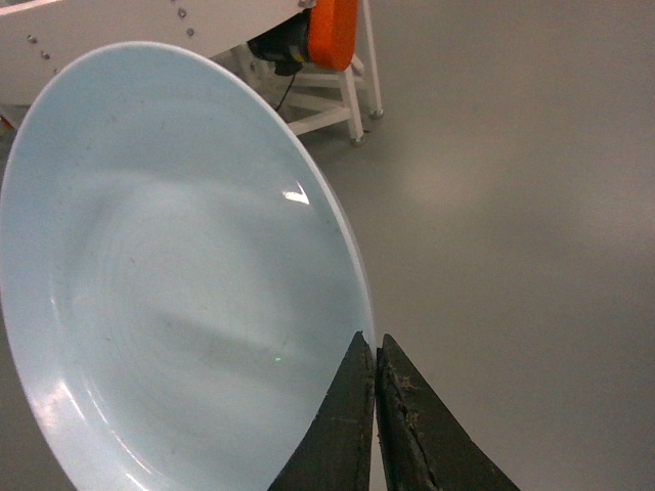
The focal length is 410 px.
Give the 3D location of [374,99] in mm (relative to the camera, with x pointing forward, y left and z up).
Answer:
(1752, -168, 664)

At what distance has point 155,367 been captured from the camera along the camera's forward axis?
163mm

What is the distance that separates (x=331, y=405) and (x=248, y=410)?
79 millimetres

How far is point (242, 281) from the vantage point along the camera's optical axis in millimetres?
139

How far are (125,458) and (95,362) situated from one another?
0.141 feet

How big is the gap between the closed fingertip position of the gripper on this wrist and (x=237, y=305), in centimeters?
5.8

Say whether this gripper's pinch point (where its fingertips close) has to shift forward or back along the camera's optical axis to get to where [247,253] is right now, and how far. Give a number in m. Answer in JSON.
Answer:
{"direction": "forward", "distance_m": 0.034}

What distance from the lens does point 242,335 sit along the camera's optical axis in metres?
0.14

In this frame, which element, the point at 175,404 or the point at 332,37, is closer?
the point at 175,404

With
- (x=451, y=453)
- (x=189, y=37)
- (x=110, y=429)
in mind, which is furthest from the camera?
(x=189, y=37)

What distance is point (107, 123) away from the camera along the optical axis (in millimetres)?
144

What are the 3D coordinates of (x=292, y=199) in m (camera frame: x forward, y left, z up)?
(0.118, 0.012, 0.016)

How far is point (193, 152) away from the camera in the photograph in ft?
0.44

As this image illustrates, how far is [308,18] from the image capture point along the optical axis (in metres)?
1.24

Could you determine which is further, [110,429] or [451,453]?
[110,429]

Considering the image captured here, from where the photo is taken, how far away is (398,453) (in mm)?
75

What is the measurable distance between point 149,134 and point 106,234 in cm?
5.1

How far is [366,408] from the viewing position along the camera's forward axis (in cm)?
7.6

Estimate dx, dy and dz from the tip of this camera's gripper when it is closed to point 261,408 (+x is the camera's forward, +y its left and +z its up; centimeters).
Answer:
(4.1, 3.4, -3.1)

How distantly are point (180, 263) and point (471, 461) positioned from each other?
0.395ft

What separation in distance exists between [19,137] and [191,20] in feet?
3.64

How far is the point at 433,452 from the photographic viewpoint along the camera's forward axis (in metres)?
0.07

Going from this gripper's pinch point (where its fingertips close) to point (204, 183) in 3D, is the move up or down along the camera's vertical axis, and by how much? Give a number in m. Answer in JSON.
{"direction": "up", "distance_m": 0.047}

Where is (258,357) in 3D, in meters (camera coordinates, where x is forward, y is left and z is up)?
(0.140, 0.026, -0.035)

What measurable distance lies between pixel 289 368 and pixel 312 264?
0.04 m

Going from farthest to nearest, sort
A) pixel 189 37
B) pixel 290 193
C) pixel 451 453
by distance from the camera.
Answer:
pixel 189 37 → pixel 290 193 → pixel 451 453

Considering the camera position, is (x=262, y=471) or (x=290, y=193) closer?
(x=290, y=193)
